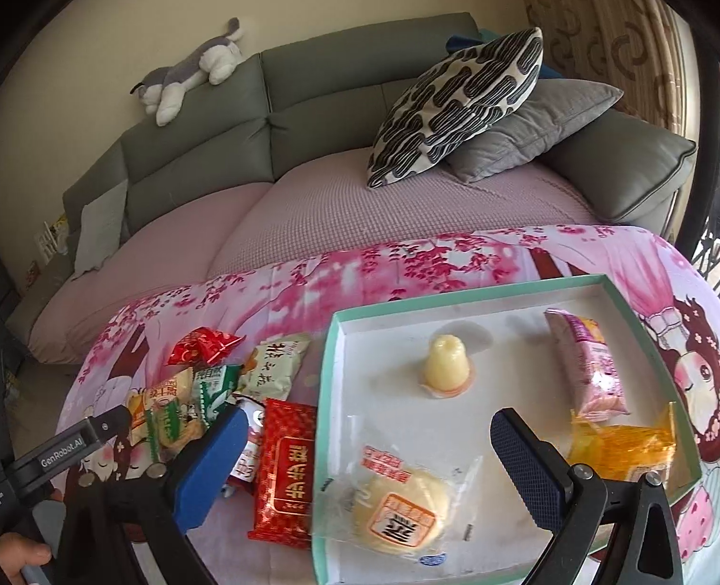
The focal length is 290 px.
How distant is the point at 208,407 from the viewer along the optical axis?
0.229 meters

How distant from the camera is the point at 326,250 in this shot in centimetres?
44.2

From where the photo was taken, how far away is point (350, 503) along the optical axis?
0.134 m

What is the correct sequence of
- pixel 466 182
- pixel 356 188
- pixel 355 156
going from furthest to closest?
pixel 355 156 → pixel 356 188 → pixel 466 182

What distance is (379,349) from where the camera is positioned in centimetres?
26.6

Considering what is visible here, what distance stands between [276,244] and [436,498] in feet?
1.472

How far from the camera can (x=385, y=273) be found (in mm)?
343

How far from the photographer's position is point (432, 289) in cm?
30.8

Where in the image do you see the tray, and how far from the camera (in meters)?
[330,415], 0.216 meters

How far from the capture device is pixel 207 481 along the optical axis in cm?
6.7

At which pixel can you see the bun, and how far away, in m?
[400, 515], 0.116 m

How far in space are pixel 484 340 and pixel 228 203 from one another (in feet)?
2.688

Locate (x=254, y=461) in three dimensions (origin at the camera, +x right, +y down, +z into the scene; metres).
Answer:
(-0.083, 0.127, 0.187)

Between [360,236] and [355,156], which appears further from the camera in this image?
[355,156]

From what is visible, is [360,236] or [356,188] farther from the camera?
[356,188]

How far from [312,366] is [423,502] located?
175mm

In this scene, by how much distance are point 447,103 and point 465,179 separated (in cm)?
13.9

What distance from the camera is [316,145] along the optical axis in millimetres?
848

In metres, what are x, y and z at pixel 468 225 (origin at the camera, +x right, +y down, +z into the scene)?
(0.155, -0.100, 0.396)
